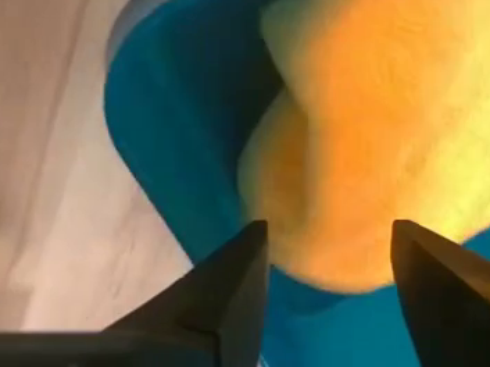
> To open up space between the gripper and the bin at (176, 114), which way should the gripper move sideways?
Right
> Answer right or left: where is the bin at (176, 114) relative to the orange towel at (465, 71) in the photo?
Left
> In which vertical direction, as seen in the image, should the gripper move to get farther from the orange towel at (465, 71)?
Down
